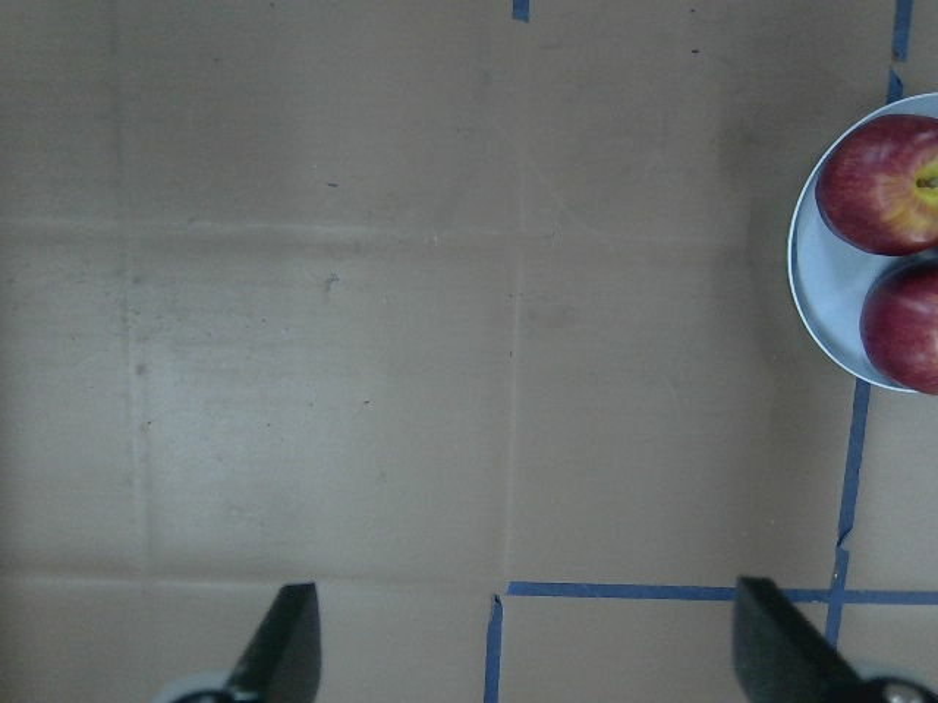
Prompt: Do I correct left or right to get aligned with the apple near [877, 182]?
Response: Right, as far as I can tell.

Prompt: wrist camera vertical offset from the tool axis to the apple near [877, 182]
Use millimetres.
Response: 127 mm up relative to the gripper axis.

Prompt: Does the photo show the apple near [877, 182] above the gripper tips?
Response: Yes.

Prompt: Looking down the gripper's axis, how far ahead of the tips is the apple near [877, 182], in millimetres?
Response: 213 mm in the pointing direction.

